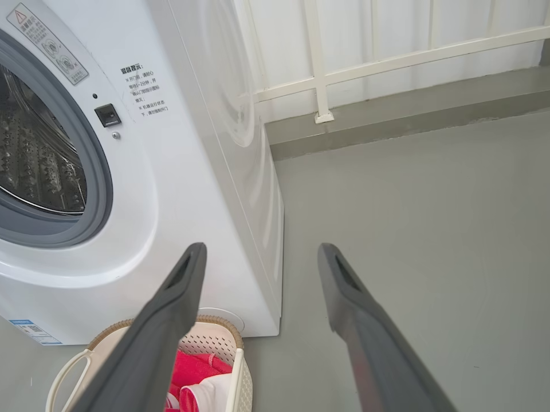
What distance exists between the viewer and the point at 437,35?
1.145 metres

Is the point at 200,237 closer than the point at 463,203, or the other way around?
the point at 200,237

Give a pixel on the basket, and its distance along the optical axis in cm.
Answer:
(216,338), 47.1 cm

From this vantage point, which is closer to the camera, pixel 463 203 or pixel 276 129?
pixel 463 203

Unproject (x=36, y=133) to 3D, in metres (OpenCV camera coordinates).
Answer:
(-0.630, -0.195, 0.701)

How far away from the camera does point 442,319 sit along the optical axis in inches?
21.27

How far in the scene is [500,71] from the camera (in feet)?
4.174

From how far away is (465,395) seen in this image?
16.89 inches

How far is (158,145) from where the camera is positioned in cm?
31.2

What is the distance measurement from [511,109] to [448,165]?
1.346 ft

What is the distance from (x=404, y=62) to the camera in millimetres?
1192

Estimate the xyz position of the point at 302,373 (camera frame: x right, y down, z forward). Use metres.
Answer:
(0.052, 0.314, 0.504)

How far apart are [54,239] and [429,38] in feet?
4.549

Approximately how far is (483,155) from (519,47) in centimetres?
63.6

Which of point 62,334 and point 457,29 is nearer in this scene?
point 62,334

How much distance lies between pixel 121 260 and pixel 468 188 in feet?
2.972

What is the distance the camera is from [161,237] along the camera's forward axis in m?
0.394

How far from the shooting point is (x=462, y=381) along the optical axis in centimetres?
44.6

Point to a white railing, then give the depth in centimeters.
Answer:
(402, 61), 119.3 centimeters
